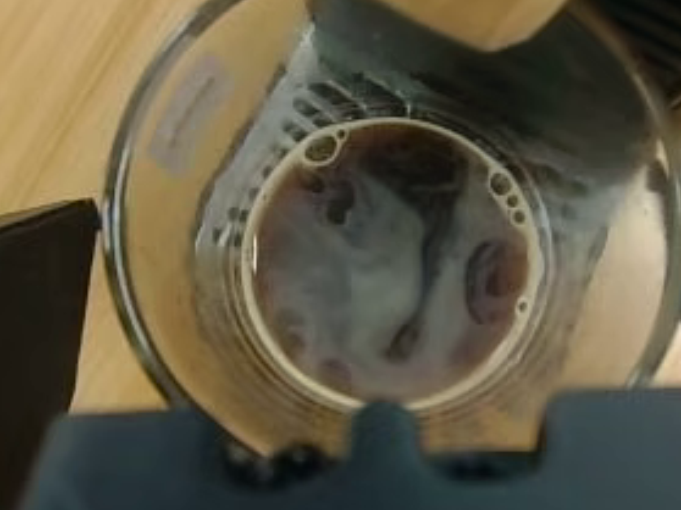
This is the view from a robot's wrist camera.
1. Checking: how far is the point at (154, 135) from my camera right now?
It's roughly 10 centimetres from the lens.
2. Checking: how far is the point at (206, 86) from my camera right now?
It's roughly 10 centimetres from the lens.
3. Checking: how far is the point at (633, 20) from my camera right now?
It's roughly 10 centimetres from the lens.
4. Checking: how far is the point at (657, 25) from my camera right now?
It's roughly 10 centimetres from the lens.
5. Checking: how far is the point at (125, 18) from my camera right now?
It's roughly 21 centimetres from the lens.
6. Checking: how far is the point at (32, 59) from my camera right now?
It's roughly 21 centimetres from the lens.
